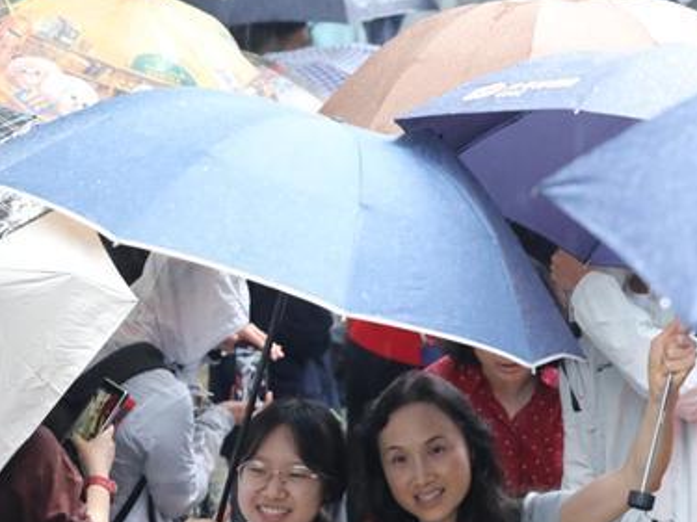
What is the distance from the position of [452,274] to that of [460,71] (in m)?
3.80

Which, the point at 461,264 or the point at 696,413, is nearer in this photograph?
the point at 461,264

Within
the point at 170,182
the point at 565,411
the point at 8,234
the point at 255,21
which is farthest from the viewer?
the point at 255,21

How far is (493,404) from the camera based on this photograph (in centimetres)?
1110

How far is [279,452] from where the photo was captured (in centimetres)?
827

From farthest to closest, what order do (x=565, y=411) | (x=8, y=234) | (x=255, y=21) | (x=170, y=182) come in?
(x=255, y=21), (x=565, y=411), (x=8, y=234), (x=170, y=182)

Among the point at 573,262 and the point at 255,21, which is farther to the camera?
the point at 255,21

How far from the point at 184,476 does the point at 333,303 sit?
4.21 meters

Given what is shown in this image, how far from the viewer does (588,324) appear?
31.8 feet

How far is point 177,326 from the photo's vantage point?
1130 centimetres

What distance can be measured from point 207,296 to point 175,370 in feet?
0.86

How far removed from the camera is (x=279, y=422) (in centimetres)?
832

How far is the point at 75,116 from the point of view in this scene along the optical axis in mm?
7557

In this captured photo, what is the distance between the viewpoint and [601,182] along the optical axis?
17.6 feet

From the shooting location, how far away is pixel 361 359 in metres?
15.6

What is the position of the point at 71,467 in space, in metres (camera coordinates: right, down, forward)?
(-0.69, 0.51, 9.20)

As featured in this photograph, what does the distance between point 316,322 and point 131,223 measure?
885 cm

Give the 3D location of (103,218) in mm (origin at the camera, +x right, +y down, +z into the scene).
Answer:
(-444, -77, 6691)

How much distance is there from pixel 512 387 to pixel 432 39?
42.7 inches

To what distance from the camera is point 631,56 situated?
8.07m

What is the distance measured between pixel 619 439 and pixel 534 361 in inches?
122

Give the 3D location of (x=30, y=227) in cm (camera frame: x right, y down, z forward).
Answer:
(-76, -8, 886)

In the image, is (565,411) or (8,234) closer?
(8,234)
